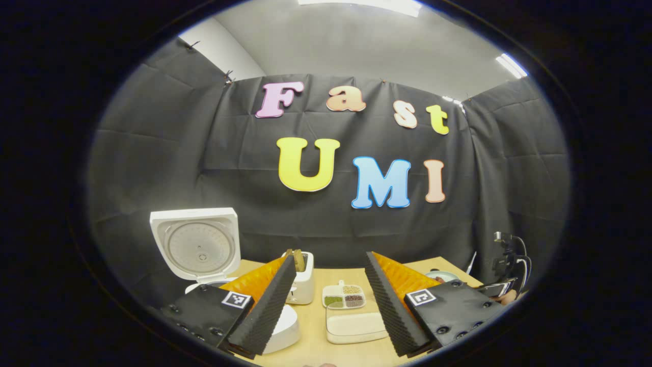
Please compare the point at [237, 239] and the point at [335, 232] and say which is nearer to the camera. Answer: point at [237, 239]
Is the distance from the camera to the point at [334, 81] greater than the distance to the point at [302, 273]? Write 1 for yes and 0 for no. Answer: 1
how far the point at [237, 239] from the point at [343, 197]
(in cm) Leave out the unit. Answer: 62.1
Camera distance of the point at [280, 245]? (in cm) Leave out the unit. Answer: 85.7
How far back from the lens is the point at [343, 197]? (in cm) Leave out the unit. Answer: 90.5
